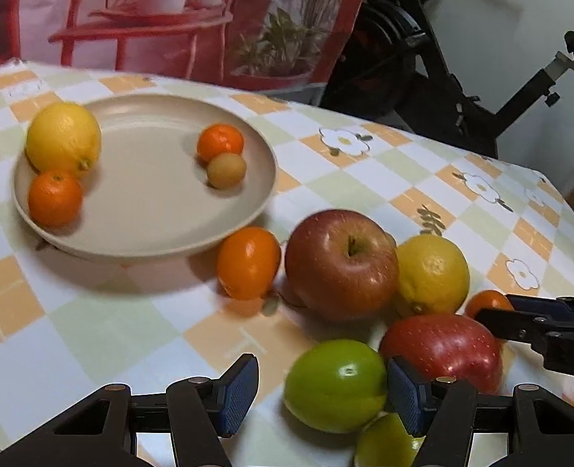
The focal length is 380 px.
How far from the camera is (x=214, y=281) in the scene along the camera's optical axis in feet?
0.74

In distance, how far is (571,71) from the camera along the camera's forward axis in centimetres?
100.0

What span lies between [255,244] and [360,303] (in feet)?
0.21

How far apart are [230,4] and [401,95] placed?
71.9 centimetres

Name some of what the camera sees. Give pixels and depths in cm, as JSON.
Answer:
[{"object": "small brown fruit", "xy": [225, 170], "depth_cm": 27.0}, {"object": "green apple", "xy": [337, 385], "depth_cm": 14.9}, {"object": "lemon", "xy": [63, 137], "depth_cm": 21.7}, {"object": "red apple", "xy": [341, 262], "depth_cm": 19.2}, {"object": "beige plate", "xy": [146, 234], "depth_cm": 23.4}, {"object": "exercise bike", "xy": [427, 50], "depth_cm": 113.6}]

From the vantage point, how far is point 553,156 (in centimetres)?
116.9

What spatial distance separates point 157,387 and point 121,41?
777mm

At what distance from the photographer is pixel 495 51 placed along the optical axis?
3.850 feet

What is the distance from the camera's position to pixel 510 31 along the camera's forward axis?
110.2 centimetres

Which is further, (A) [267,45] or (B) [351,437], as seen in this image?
(A) [267,45]

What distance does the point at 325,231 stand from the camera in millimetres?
200

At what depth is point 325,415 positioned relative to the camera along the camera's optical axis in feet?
0.49

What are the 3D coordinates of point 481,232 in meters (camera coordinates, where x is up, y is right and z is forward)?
(0.004, 0.196, 0.350)

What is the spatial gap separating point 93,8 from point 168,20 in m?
0.19

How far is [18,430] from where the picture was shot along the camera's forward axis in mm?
130

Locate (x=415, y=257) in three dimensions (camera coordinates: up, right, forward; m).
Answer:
(-0.014, 0.077, 0.219)

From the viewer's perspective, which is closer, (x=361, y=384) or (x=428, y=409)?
(x=428, y=409)

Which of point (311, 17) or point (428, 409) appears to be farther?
point (311, 17)
